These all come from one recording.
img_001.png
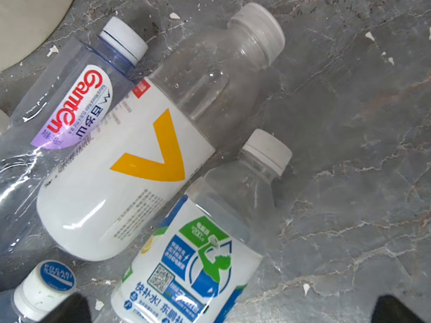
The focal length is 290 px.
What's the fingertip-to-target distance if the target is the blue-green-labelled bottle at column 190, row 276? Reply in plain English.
Distance from the fingertips to the blue-green-labelled bottle at column 190, row 276: 7.3 centimetres.
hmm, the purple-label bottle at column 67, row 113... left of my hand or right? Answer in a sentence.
Compared with the jaws, the purple-label bottle at column 67, row 113 is off to the left.
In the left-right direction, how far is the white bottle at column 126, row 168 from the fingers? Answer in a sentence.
Measured left/right from the fingertips, the white bottle at column 126, row 168 sits 5.9 centimetres to the left.
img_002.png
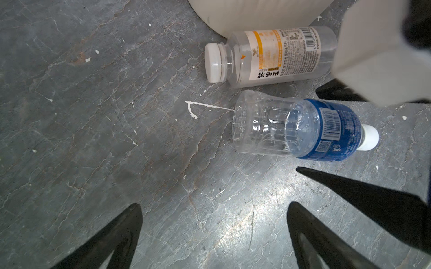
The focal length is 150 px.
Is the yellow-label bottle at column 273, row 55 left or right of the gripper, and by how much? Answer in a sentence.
The left/right displacement of the yellow-label bottle at column 273, row 55 relative to the tool tip is 6.2 centimetres to the right.
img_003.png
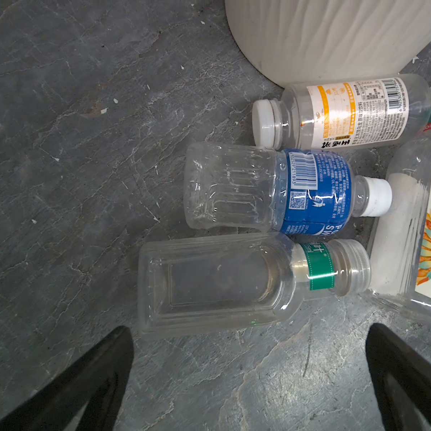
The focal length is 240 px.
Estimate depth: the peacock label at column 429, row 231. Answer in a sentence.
The peacock label at column 429, row 231 is at a depth of 16.7 centimetres.
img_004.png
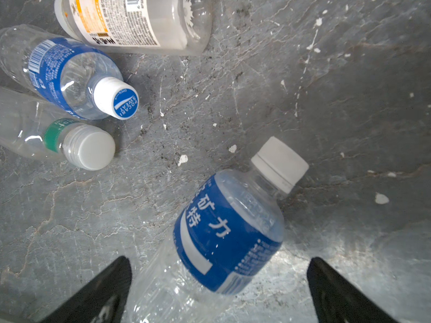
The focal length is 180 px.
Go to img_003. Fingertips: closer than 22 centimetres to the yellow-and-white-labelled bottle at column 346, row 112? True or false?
true
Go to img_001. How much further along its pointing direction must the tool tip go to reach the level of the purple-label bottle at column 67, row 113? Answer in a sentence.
For the fingertips to be even with the purple-label bottle at column 67, row 113, the arm must advance 12.2 centimetres.
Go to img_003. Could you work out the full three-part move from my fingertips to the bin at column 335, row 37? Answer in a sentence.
To bring the fingertips to the bin at column 335, row 37, the gripper must move 6.7 centimetres to the right, 11.2 centimetres up and 15.3 centimetres forward.
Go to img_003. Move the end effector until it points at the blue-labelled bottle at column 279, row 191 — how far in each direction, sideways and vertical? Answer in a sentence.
The end effector points straight at the blue-labelled bottle at column 279, row 191 after shifting 2.2 centimetres to the right and 2.1 centimetres up.
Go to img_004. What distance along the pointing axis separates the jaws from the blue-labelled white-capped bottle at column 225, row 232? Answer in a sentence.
The approach-axis offset between the TCP and the blue-labelled white-capped bottle at column 225, row 232 is 1.0 centimetres.
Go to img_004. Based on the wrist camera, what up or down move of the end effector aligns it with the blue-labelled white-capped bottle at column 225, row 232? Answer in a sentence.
The end-effector-frame vertical offset from the gripper line to the blue-labelled white-capped bottle at column 225, row 232 comes out to 1.1 centimetres up.
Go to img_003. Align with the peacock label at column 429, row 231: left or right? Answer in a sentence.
The peacock label at column 429, row 231 is positioned to the gripper's right.
